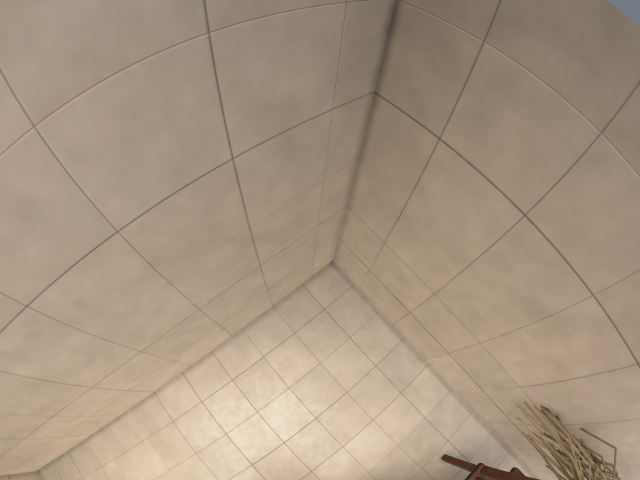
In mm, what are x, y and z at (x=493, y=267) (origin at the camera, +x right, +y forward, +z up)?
(713, 1058, -113)

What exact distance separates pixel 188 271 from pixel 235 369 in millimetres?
1223

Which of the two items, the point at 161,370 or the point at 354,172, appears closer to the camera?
the point at 354,172

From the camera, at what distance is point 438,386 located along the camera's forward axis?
198.8cm

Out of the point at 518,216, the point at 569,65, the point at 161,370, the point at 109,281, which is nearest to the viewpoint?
the point at 569,65

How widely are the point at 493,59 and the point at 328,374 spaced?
2090mm

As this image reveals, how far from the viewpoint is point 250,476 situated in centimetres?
158.3

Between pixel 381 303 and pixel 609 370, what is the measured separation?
1.630 metres

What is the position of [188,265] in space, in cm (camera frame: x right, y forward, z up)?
(-50.8, 105.4, -9.9)

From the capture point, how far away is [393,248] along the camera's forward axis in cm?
160.3

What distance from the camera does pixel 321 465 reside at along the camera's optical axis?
5.472ft

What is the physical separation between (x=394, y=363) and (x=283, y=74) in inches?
81.38

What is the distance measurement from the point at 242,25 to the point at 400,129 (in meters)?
0.739

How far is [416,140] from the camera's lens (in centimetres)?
103.4

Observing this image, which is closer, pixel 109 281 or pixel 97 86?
pixel 97 86

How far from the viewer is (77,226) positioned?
0.561m

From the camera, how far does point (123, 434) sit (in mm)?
1585

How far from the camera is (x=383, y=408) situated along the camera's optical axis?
1.899m

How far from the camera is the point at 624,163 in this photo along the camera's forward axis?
1.442ft

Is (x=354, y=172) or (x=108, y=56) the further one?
(x=354, y=172)

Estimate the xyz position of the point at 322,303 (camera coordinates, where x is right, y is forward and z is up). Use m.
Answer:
(0.020, 2.269, -0.499)

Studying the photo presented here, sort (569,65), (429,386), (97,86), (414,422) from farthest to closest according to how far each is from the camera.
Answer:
(429,386) > (414,422) > (569,65) > (97,86)

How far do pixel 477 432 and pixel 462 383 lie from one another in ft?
1.885
